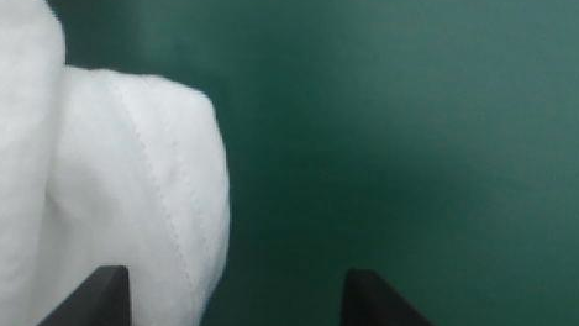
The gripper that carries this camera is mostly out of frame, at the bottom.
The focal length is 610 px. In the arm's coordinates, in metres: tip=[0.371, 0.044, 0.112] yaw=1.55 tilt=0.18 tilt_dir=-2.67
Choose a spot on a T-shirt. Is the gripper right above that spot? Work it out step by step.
T-shirt: pixel (142, 192)
Going straight down, the gripper lands at: (244, 253)
Offset right in the image ≈ -0.019 m
Offset up in the image ≈ 0.024 m
Image right, in the arm's axes = (cos(yaw), sin(yaw)) = (cos(1.55), sin(1.55)) = (0.021, 1.000)
Image up, in the arm's axes = (-sin(yaw), cos(yaw)) = (-1.000, 0.021)
Move = offset right × image right + offset up × image up = -0.019 × (0.021, 1.000) + 0.024 × (-1.000, 0.021) = (-0.024, -0.018) m
Goal = tip + move = (0.371, 0.044) + (-0.024, -0.018) = (0.347, 0.026) m
Length of the move = √((-0.024)² + (-0.018)²) = 0.030 m
Lined up (within 0.02 m)? 0.030 ≥ 0.02, so no
